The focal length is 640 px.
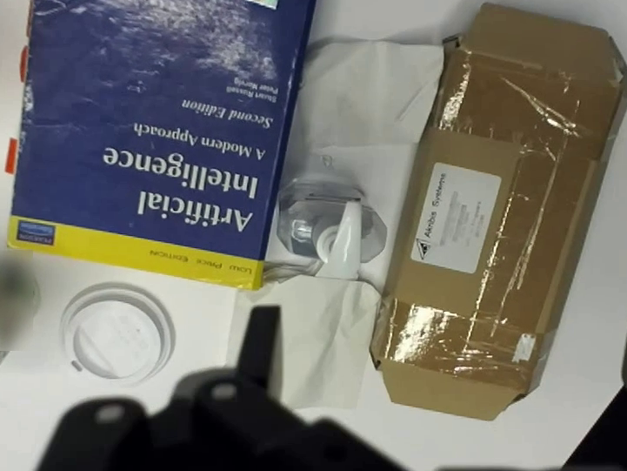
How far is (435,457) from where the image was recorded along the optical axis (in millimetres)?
600

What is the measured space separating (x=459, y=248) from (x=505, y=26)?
0.545 ft

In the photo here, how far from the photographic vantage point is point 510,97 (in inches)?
18.12

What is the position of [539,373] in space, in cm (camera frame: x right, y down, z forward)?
(18.9, 11.6, 52.4)

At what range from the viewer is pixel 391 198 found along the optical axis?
1.731ft

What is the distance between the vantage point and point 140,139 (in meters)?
0.46

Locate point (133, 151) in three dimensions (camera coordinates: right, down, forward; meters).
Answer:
(-0.127, -0.060, 0.459)

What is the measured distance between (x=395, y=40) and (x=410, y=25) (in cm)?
1.6

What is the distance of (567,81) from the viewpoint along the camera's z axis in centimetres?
45.4

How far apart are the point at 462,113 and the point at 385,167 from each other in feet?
0.27

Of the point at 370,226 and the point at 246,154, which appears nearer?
the point at 370,226

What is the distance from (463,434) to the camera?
0.60 metres

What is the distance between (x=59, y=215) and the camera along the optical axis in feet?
1.52

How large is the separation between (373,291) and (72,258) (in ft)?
0.81

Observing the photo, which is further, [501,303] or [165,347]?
[165,347]

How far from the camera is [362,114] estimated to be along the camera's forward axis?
50.4cm

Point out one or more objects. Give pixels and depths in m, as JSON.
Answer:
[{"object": "white lid", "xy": [116, 333], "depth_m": 0.520}, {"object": "cardboard box", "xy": [502, 212], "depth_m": 0.481}]
